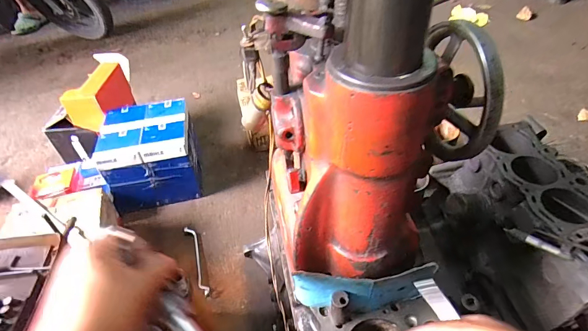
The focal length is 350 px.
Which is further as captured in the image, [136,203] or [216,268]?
[136,203]

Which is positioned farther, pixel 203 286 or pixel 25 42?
pixel 25 42

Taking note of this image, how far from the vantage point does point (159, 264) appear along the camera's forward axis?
32.0 cm

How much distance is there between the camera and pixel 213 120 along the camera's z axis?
1331 millimetres

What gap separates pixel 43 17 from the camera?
199.0 cm

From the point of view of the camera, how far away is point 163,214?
102.6cm

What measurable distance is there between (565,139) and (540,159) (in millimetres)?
630

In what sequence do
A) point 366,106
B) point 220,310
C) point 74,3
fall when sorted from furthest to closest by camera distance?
point 74,3
point 220,310
point 366,106

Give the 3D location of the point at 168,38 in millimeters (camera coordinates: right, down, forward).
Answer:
(-706, -717, 1984)

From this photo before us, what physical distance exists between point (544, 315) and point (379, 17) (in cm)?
68.5

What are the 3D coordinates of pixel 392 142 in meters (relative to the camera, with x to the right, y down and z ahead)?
(0.082, -0.019, 0.293)

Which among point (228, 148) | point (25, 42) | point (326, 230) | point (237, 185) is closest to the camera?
point (326, 230)

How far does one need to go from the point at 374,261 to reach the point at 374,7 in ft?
0.926

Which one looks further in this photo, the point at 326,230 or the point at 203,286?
the point at 203,286

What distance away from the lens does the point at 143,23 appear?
2132 millimetres

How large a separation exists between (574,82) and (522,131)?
2.825 feet

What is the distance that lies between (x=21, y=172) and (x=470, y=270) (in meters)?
1.432

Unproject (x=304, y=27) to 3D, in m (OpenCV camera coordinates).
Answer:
(0.009, -0.121, 0.310)

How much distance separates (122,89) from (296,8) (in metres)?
0.954

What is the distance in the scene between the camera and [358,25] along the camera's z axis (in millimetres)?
261

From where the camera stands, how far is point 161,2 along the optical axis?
2.289 meters

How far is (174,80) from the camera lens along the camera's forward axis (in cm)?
161.7

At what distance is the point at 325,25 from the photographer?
0.301 metres
